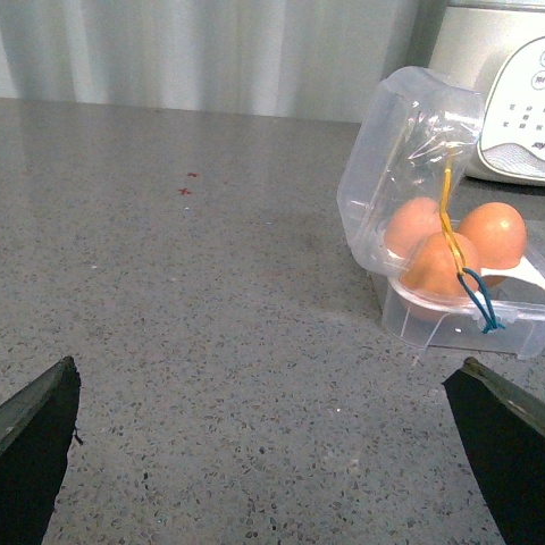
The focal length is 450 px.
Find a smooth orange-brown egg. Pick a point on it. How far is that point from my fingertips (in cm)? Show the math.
Where the fingertips would meet: pixel (262, 374), depth ≈ 10.2 cm
Smooth orange-brown egg: pixel (494, 226), depth ≈ 27.4 cm
Ahead = object depth - fingertip depth = 27.4 - 10.2 = 17.2 cm
Right of the fingertips ≈ 15.7 cm
Down from the fingertips ≈ -5.3 cm
Straight-line distance = sqrt(ahead^2 + right^2 + down^2) = sqrt(17.2^2 + 15.7^2 + (-5.3)^2) = 23.9 cm
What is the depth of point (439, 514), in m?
0.18
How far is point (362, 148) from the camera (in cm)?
25.6
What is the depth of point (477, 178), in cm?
50.4
